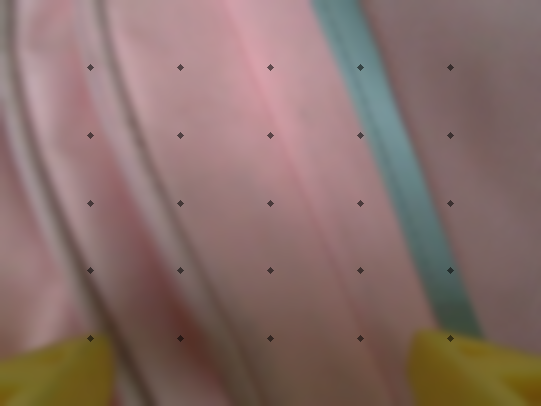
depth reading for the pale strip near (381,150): 101 millimetres
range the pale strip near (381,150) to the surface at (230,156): 36 millimetres
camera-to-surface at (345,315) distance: 106 millimetres
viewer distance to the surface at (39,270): 106 millimetres
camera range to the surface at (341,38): 98 millimetres
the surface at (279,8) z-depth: 98 millimetres
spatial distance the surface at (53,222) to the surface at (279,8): 75 millimetres
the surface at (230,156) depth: 102 millimetres
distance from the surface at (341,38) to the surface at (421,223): 48 millimetres
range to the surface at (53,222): 101 millimetres
